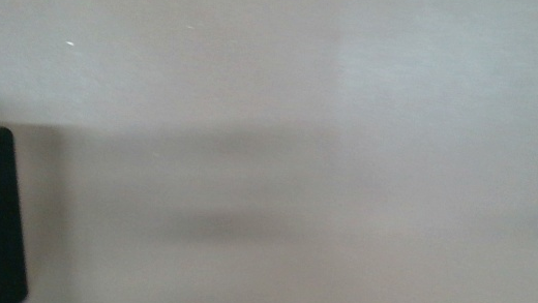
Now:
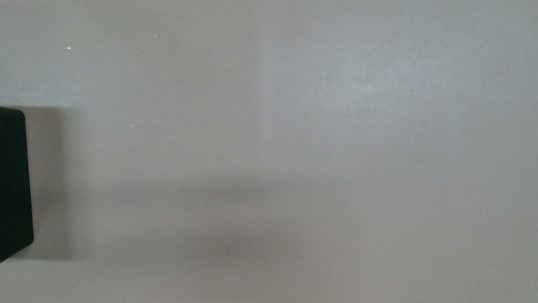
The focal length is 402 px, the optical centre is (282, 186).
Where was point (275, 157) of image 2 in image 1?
[355, 208]
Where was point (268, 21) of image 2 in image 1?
[357, 10]
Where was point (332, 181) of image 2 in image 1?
[435, 245]
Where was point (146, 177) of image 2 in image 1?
[173, 224]
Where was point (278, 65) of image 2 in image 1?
[368, 77]
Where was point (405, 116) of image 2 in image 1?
out of view
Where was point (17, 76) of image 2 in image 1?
[1, 81]
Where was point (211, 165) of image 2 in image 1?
[263, 215]
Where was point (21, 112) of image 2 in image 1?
[8, 130]
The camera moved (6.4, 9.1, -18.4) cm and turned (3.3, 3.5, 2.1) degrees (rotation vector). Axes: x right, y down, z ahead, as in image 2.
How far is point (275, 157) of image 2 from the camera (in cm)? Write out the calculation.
Same point in image 1: (355, 208)
Lens distortion: small
With the camera's turn undone = (355, 208) rotated by (-3.3, -3.5, -2.1) degrees = (331, 229)
Parallax in y = 229 - 157 = 72 px
Pixels from centre = 229 - 186 = 43 px
Depth = (focal length * move down - pixels from centre * move ahead) / parallax = (402 * 9.1 - 43 * (-18.4)) / 72 = (3658.2 - (-791.2)) / 72 = 4449.4 / 72 = 61.8 cm
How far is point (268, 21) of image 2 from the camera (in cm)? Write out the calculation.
Same point in image 1: (357, 10)
Lens distortion: small
With the camera's turn undone = (357, 10) rotated by (-3.3, -3.5, -2.1) degrees = (325, 36)
Parallax in x = 325 - 268 = 57 px
Pixels from centre = 325 - 282 = 43 px
Depth = (focal length * move right - pixels from centre * move ahead) / parallax = (402 * 6.4 - 43 * (-18.4)) / 57 = (2572.8 - (-791.2)) / 57 = 3364 / 57 = 59.0 cm
